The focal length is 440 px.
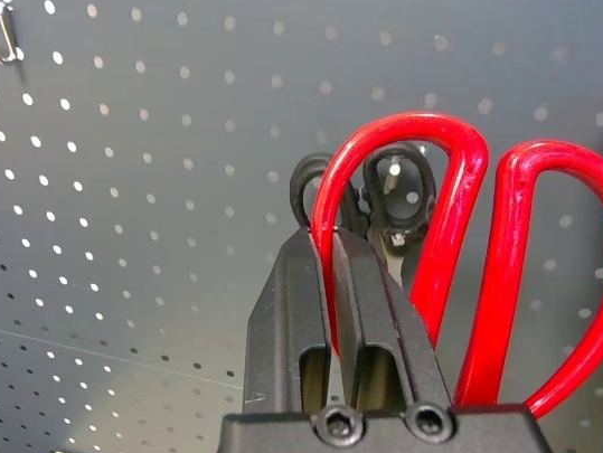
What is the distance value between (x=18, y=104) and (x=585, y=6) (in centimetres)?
28.5

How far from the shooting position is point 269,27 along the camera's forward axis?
8.03 inches

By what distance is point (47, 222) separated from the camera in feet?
0.926

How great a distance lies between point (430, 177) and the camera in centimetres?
20.6

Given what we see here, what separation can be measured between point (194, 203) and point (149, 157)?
3.5 centimetres

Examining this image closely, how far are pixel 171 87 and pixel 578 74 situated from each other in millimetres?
187

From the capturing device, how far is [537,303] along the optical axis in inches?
8.89

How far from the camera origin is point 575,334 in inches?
8.97

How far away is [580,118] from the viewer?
18.6 centimetres

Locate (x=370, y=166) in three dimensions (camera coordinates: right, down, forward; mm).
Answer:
(32, -28, 206)

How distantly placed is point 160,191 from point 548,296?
217 millimetres

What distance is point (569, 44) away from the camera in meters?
0.175

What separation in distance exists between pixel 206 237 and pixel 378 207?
0.105m

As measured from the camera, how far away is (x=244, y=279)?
0.264m

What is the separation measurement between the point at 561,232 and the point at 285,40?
0.519 ft

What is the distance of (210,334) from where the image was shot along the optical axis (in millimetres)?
288

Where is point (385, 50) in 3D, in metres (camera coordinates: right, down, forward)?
(0.037, -0.078, 0.196)

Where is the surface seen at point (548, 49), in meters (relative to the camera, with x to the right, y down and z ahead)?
(0.101, -0.072, 0.178)

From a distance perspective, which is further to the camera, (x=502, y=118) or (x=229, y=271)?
(x=229, y=271)
